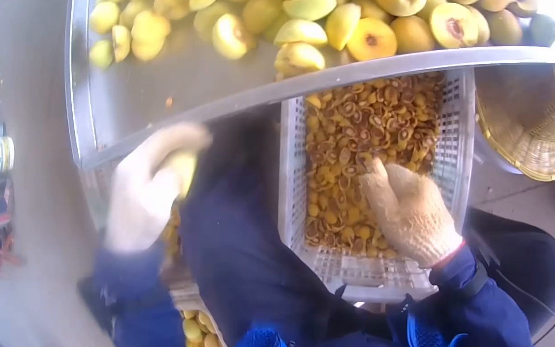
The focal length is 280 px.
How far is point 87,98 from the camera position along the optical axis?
0.448 meters

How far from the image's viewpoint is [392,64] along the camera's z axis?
0.289 meters

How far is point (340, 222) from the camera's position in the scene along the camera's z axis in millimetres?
692

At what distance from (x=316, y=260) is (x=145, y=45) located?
1.974ft

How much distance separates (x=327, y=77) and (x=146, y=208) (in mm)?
239

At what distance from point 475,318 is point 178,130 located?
1.320 ft

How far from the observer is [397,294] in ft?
1.617

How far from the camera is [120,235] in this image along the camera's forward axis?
0.240m

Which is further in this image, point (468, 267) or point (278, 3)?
point (278, 3)

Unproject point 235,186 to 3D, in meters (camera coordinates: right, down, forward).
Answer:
(-0.069, 0.020, 0.453)

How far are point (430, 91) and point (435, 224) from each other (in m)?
0.388

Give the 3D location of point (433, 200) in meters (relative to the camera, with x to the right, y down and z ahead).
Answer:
(0.173, 0.027, 0.274)

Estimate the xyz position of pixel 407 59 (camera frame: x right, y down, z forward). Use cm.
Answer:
(15.1, -13.7, 28.2)

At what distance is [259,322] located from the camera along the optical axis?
0.377 meters

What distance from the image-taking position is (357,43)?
12.40 inches

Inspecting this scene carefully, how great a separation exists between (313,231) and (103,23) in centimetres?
70.7

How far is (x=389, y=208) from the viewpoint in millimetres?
290

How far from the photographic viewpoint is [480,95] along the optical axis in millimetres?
417

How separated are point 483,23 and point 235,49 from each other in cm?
34.3
